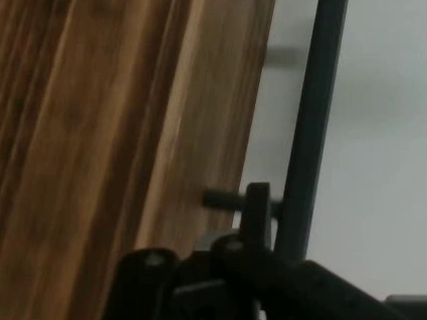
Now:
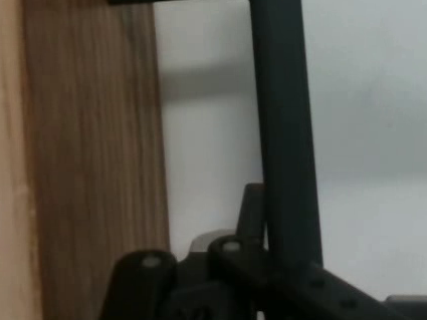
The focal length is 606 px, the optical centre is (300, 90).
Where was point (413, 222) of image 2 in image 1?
out of view
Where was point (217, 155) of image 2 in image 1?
out of view
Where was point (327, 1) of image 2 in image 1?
out of view
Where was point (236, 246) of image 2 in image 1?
on the gripper
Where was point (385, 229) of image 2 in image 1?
out of view
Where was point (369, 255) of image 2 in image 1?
out of view
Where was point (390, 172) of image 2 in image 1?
out of view
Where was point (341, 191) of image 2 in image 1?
out of view
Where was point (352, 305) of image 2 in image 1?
on the gripper
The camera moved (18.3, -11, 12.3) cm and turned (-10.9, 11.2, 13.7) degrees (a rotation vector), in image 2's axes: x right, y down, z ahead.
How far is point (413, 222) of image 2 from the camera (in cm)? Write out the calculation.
Match in image 1: out of view, so can't triangulate
Depth by eye ≈ 23.8 cm
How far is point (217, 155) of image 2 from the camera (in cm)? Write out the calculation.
Match in image 1: out of view, so can't triangulate
Depth by eye ≈ 24.4 cm
